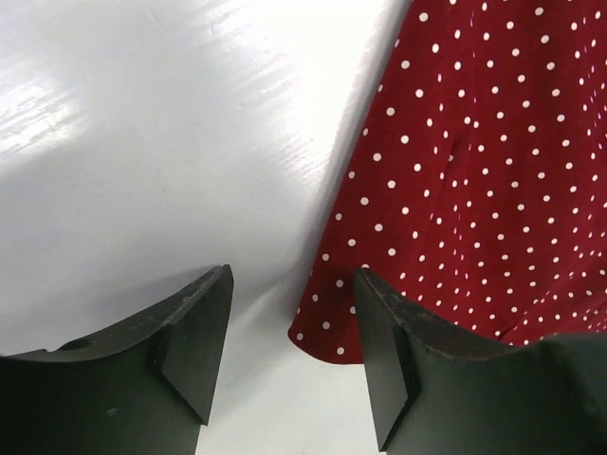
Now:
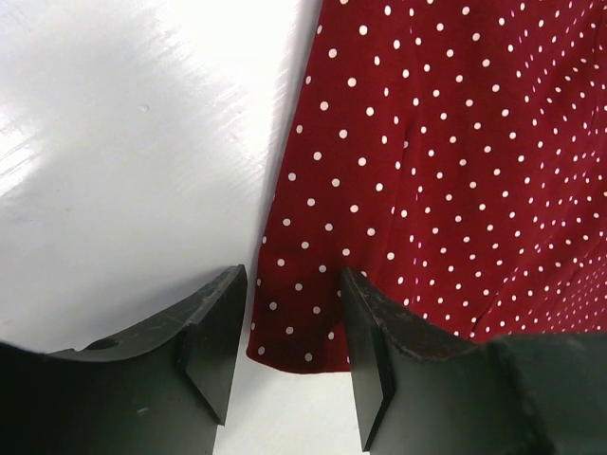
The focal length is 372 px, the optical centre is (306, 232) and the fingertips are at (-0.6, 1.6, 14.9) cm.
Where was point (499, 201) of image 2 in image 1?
[543, 226]
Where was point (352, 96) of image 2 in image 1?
[416, 106]
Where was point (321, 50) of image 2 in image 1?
[395, 61]
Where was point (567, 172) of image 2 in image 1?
out of view
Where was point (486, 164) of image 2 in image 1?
[537, 189]
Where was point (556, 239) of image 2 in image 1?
[591, 268]
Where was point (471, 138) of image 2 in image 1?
[527, 163]
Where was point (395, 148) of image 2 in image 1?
[442, 159]
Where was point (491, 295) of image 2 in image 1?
[519, 313]
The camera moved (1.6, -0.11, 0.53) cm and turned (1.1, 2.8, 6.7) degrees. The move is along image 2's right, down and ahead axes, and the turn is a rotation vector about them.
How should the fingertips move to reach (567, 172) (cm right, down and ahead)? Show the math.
Same point in image 1: out of view, so can't triangulate
Depth ≈ 19.0 cm
Right of the camera ≈ 13.5 cm
Down from the camera ≈ -3.1 cm
Offset = (right, down, depth) - fingertips = (13.5, -3.1, 19.0) - (-0.6, 1.6, 14.9) = (14.1, -4.7, 4.1) cm
Between the fingers? no
